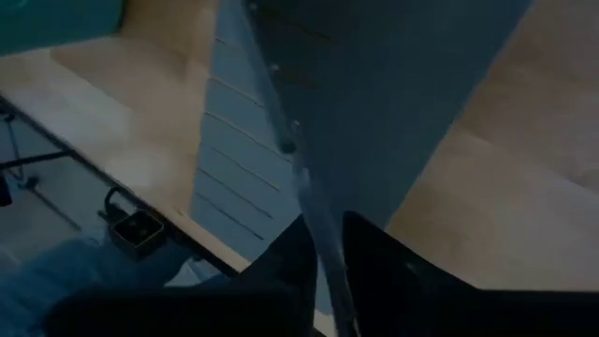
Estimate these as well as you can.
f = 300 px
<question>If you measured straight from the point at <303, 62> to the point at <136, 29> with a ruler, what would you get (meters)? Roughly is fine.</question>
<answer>approximately 0.19 m</answer>
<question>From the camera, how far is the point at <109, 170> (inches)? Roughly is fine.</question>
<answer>approximately 16 in</answer>
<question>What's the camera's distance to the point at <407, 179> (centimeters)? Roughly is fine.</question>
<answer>approximately 21 cm</answer>
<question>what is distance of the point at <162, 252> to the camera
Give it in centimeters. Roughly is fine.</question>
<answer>approximately 36 cm</answer>
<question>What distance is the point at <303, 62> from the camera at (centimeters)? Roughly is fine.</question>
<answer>approximately 19 cm</answer>
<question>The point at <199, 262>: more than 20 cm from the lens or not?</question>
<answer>yes</answer>
